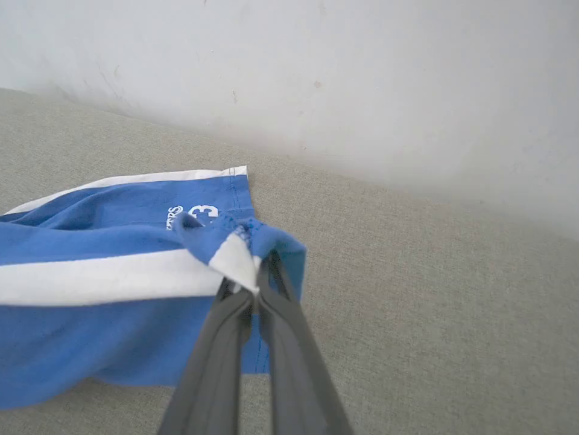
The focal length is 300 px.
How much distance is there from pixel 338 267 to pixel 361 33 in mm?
255

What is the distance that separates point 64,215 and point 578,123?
1.752 ft

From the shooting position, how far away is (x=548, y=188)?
1.350 feet

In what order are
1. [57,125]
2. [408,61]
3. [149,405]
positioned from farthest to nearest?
[57,125] > [408,61] > [149,405]

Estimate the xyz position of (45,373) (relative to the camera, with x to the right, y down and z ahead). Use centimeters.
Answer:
(-14.3, 9.2, 15.7)

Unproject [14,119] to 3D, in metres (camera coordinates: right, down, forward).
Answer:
(-0.402, -0.144, 0.382)

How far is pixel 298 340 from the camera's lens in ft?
0.219

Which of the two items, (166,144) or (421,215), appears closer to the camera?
(421,215)

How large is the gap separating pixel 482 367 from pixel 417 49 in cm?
30.8

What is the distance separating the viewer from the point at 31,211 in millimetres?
265

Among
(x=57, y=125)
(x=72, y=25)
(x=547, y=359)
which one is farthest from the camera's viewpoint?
(x=72, y=25)

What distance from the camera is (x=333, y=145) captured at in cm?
46.7

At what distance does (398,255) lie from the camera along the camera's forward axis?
0.301m

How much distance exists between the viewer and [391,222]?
33.0 cm

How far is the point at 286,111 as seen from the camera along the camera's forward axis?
0.445m

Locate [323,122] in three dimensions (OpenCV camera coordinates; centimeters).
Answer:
(4.7, -13.7, 44.1)

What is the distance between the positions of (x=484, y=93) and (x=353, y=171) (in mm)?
196

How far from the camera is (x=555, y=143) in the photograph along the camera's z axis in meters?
0.363

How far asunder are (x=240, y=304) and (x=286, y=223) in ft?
0.746

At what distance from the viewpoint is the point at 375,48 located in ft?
1.116

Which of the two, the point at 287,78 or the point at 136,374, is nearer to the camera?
the point at 136,374

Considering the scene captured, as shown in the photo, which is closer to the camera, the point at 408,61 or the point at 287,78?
the point at 408,61

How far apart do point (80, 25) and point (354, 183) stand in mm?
493
